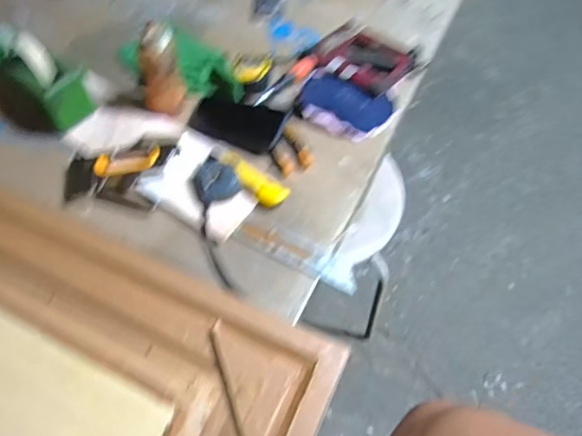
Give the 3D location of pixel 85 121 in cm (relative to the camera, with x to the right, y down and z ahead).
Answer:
(-35.3, -16.6, 80.1)

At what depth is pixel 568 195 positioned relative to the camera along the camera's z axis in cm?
173.4

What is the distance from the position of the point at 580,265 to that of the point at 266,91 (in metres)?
1.280

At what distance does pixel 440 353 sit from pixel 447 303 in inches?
6.20

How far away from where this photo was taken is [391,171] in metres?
1.183

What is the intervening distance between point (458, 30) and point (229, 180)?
1.754 m

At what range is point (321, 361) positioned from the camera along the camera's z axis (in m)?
0.584

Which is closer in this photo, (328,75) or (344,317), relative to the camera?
(328,75)

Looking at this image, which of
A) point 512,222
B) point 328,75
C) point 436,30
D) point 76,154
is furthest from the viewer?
point 512,222

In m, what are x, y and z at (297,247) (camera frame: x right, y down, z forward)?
(0.008, 0.044, 0.712)

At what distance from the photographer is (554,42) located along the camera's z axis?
2288 millimetres

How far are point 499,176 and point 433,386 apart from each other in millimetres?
769

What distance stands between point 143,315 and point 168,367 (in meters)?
0.084

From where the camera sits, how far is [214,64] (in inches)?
33.78

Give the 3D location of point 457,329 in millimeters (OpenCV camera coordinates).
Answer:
(489, 332, 1502)

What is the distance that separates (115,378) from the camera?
0.565m

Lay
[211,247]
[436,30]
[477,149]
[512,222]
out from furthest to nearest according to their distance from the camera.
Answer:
[477,149] → [512,222] → [436,30] → [211,247]

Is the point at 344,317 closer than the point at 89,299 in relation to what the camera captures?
No

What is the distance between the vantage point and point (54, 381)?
1.836 ft

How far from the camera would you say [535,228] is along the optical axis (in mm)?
1674

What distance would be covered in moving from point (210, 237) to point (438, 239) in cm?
111.6

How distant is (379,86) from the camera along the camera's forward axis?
2.810ft

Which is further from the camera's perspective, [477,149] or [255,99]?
[477,149]
